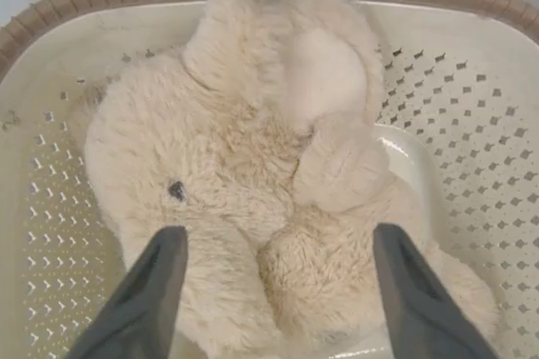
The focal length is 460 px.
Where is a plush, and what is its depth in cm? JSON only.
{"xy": [223, 147], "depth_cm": 20.1}
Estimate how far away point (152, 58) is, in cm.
20.9
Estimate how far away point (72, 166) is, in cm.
27.2
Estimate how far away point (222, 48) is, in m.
0.19
